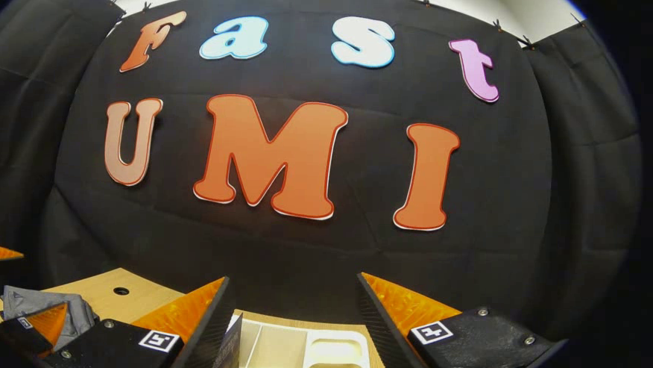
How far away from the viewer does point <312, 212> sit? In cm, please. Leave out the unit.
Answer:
54.2
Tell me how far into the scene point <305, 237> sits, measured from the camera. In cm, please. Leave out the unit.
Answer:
55.3
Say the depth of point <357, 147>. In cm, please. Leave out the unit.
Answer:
53.0
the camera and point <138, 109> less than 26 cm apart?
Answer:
No.
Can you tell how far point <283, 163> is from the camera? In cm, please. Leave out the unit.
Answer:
52.6
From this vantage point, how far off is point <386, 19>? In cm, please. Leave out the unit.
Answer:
53.7
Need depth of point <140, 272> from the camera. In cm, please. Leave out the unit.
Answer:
57.4
